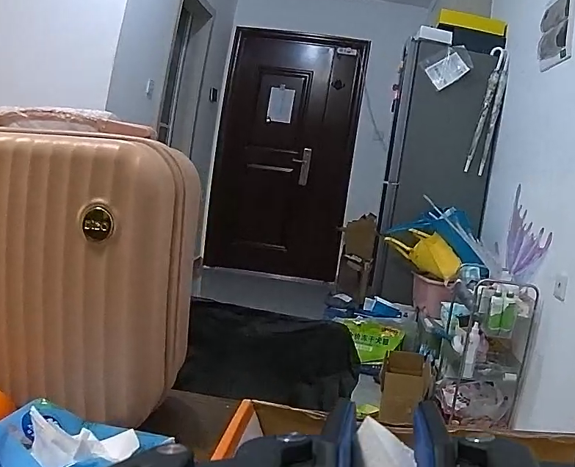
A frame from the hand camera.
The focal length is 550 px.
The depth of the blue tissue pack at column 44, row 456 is 0.29 metres.
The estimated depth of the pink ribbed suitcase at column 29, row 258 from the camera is 0.38 metres.
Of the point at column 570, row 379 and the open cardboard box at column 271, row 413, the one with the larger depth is the point at column 570, row 379.
